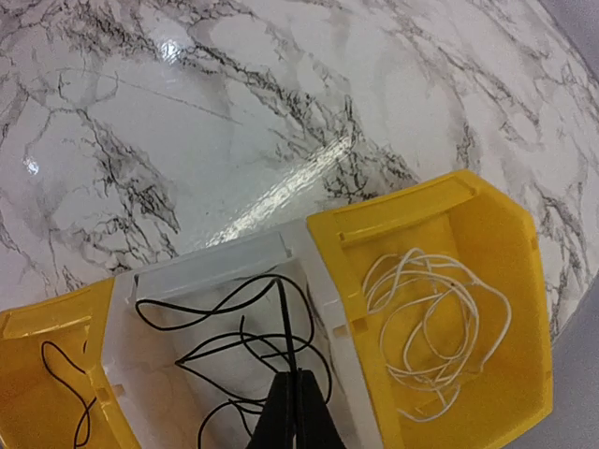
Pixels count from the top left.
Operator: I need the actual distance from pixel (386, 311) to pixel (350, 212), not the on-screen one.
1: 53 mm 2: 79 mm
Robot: 2
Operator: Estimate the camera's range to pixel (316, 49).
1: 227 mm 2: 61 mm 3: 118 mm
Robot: 1
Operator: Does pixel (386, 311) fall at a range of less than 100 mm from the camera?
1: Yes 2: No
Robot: 2
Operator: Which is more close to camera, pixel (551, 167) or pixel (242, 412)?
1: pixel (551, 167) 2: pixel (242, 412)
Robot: 2
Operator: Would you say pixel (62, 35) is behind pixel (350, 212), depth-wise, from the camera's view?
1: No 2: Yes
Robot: 2
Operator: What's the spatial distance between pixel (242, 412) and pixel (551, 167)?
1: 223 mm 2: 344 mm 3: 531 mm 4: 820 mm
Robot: 2
